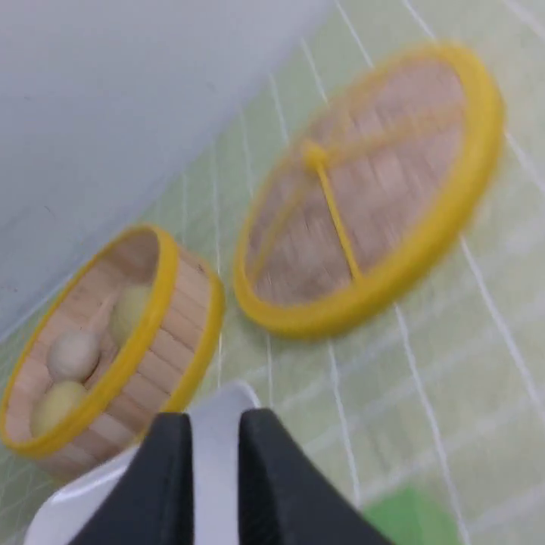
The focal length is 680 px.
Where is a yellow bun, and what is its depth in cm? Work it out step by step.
Location: (66, 392)
Opposite edges: (30, 428), (78, 382)
Span in pixels = sqrt((78 - 30)**2 + (428 - 382)**2) = 66 px
True span ~ 5.1 cm
Distance from the camera = focal length * true span / span in pixels = 680 * 5.1 / 66 = 52.5 cm
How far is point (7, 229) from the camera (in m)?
0.841
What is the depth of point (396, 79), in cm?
44.7
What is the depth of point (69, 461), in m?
0.528
